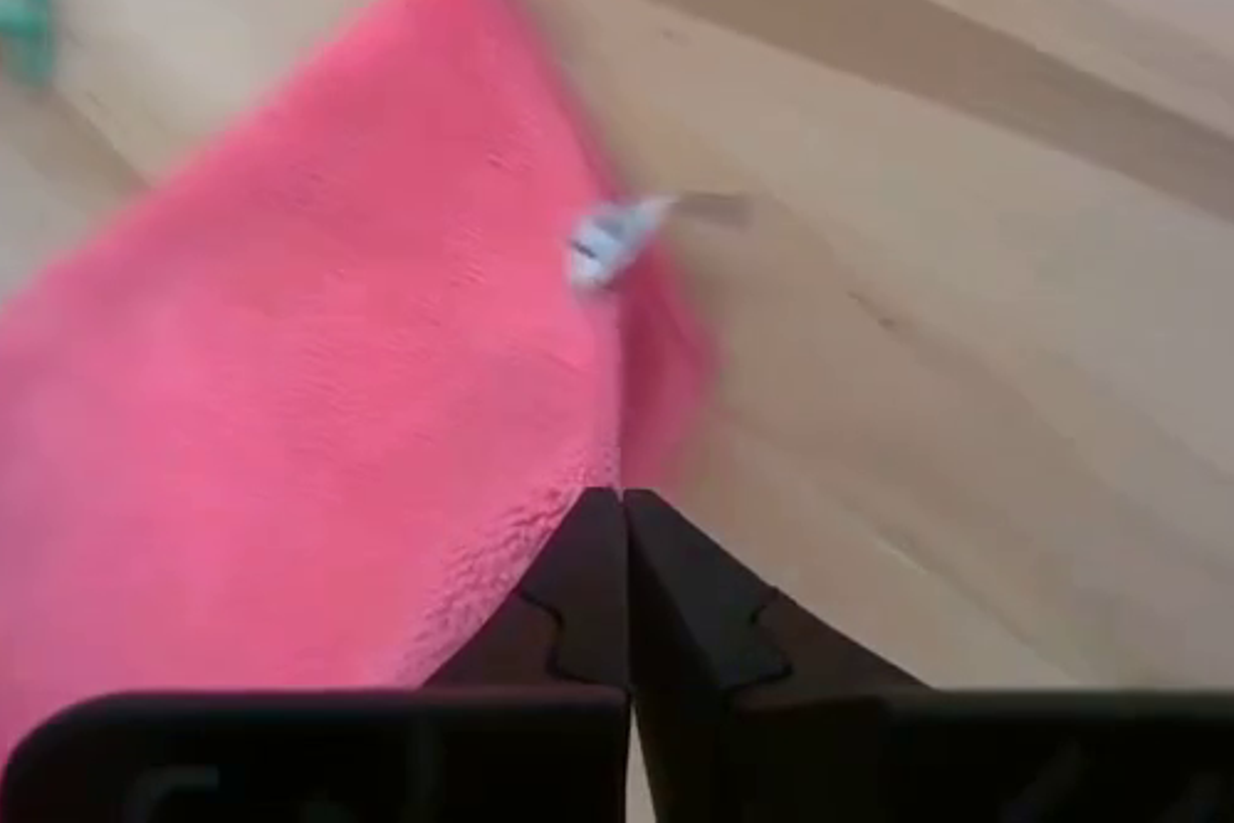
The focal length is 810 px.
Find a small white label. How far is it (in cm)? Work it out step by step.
Pixel: (612, 236)
Endpoints: (572, 260), (716, 193)
Size in the image = √((716 − 572)² + (260 − 193)²) = 159 px
True size ≈ 3.5 cm
Depth = focal length × true size / size in the image = 810 × 3.5 / 159 = 17.8 cm
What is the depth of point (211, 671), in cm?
19.8
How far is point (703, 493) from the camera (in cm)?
16.9
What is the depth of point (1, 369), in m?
0.24
